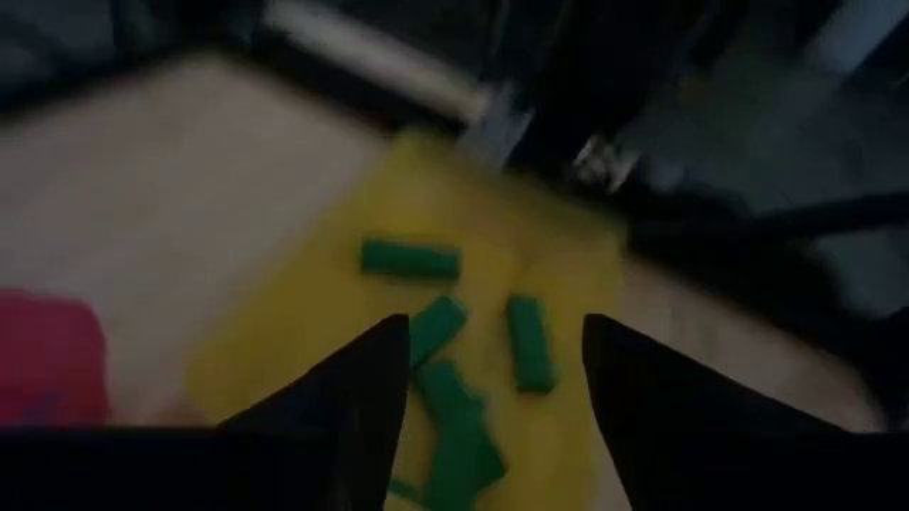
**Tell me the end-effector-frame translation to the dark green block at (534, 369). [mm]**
right by 40, down by 115, forward by 161

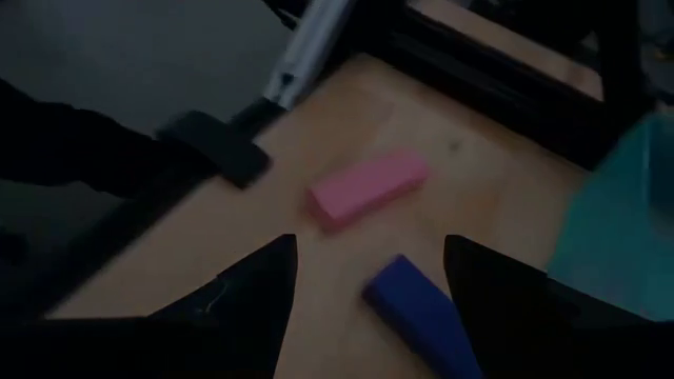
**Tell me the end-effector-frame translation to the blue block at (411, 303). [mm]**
right by 21, down by 43, forward by 27

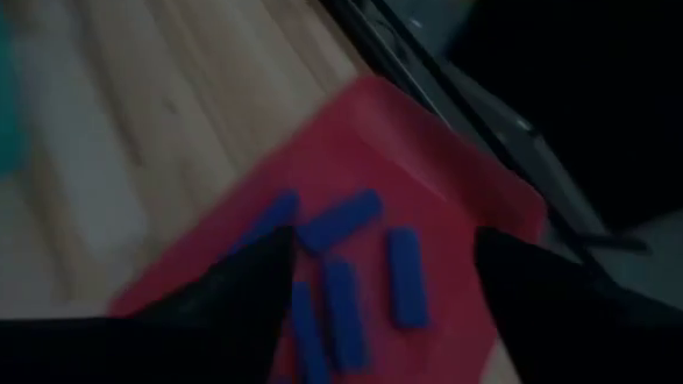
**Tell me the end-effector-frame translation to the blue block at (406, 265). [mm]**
right by 32, down by 113, forward by 155

